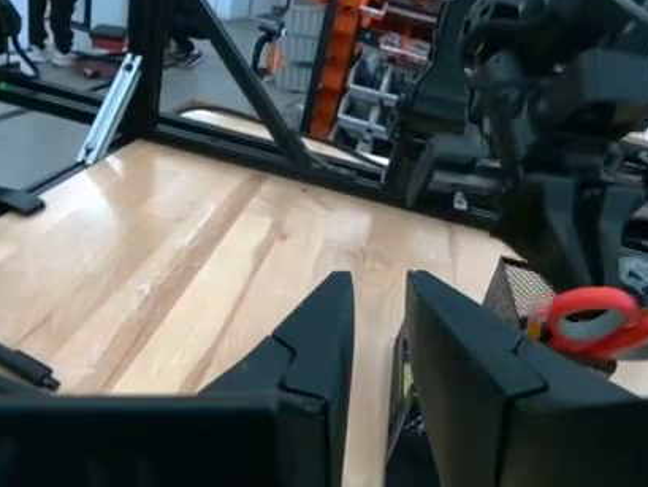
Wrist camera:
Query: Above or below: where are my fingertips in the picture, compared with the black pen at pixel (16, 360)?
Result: Above.
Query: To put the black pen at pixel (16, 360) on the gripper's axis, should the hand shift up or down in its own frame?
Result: down
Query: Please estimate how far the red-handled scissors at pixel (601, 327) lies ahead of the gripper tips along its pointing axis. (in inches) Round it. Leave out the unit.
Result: 4
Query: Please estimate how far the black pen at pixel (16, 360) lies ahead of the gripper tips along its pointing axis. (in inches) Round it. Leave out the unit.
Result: 6
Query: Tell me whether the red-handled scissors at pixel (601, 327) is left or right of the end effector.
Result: right
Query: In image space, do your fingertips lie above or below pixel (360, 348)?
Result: Above.
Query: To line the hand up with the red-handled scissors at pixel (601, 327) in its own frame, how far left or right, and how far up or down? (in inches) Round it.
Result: 5 to the right, 3 down
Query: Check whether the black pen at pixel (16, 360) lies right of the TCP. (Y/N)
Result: N.
